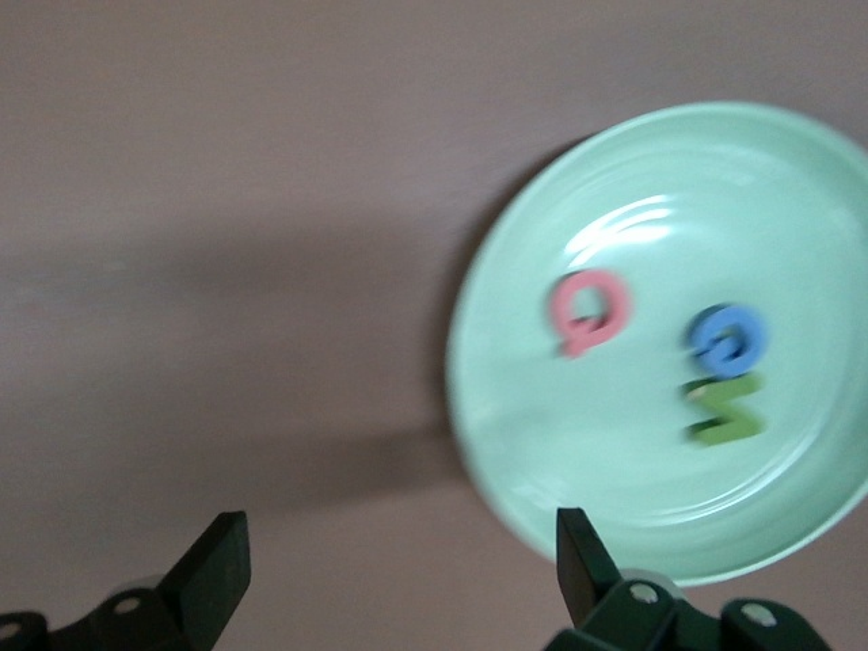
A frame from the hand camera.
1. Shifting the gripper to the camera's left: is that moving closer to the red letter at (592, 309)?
No.
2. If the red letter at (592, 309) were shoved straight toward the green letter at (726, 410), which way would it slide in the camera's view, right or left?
Right.
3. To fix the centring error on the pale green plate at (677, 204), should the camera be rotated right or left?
Right.
